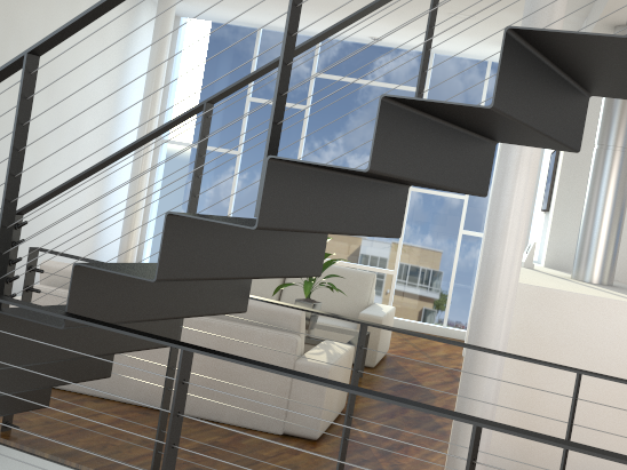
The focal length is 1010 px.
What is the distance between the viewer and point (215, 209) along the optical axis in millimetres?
9143

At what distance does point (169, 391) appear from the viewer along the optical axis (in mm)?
3569

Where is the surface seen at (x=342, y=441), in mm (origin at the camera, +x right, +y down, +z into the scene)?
(93, 661, 3246)

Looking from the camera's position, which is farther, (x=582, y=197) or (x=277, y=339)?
(x=582, y=197)

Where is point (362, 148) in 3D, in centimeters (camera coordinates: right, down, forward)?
(43, -77, 891)

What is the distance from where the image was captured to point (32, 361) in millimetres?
2800

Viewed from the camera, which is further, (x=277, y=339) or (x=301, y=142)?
(x=301, y=142)

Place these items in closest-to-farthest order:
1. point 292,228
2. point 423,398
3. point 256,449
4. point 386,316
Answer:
1. point 292,228
2. point 256,449
3. point 423,398
4. point 386,316

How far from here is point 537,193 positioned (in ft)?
27.9

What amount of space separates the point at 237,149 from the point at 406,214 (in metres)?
1.63

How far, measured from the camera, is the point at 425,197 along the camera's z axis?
29.0ft

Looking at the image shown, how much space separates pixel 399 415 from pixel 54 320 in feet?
9.87

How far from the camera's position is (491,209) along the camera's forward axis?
12.1 ft

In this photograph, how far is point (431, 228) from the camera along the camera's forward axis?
8.82m

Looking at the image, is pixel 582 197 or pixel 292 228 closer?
pixel 292 228

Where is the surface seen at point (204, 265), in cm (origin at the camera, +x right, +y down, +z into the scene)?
(-28, 8, 258)

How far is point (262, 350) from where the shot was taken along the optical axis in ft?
14.7

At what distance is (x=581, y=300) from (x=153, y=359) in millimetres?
1895

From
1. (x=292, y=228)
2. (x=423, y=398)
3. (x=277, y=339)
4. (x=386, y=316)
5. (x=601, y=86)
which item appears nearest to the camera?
(x=292, y=228)

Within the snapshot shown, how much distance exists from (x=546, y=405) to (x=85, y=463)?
194 cm

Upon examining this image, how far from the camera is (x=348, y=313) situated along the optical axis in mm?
7049

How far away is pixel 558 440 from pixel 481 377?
1744mm

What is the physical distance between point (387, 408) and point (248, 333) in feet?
4.09
